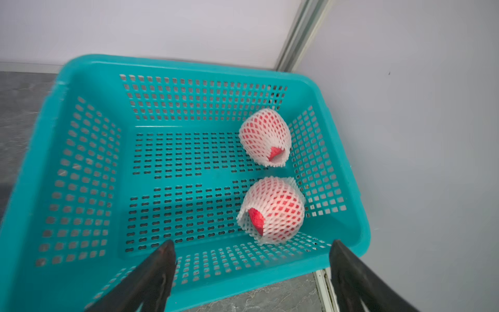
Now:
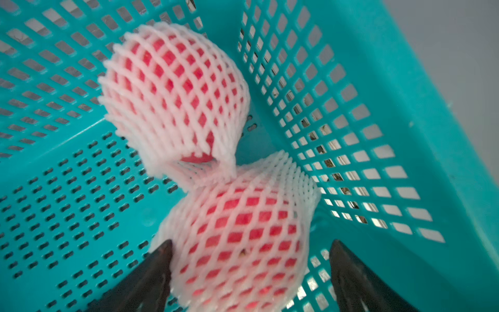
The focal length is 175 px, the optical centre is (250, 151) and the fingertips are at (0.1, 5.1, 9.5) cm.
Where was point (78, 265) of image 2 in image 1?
[170, 184]
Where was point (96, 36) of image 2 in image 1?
[234, 101]
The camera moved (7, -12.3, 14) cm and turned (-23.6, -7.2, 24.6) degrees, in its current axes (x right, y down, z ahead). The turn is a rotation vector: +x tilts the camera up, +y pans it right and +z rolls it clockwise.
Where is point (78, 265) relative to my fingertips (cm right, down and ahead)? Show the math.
Match in image 1: (170, 184)
Lens distortion: small
Without the rotation = (170, 184) rotated by (23.6, 7.2, -24.6) degrees = (201, 137)
Parallax in y = 137 - 265 = -128 px
Pixels from centre = 137 - 151 = -14 px
Depth = (focal length * move down - pixels from centre * move ahead) / parallax = (175 * (-12.3) - (-14) * 14) / (-128) = (-2152.5 - (-196)) / (-128) = -1956.5 / (-128) = 15.3 cm
Right of the camera: about -15.1 cm
Down from the camera: about 9.4 cm
From the fingertips = (right, down, depth) - fingertips = (-15.1, 9.4, 15.3) - (0.1, 5.1, 9.5) = (-15.2, 4.3, 5.8) cm
Between the fingers? no
